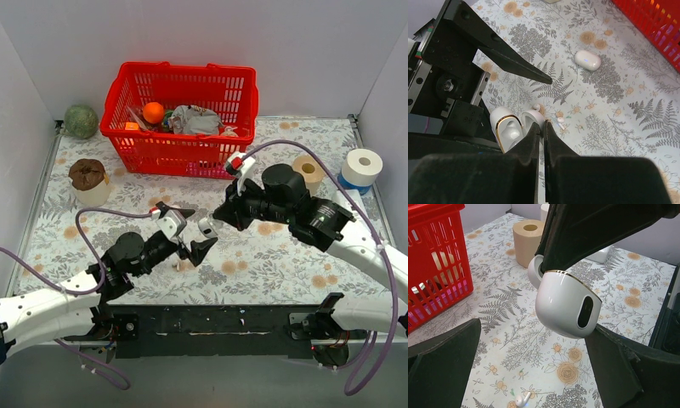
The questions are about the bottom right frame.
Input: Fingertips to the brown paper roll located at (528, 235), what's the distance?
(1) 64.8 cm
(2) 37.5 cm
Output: (2)
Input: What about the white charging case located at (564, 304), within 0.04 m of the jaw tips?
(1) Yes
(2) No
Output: (2)
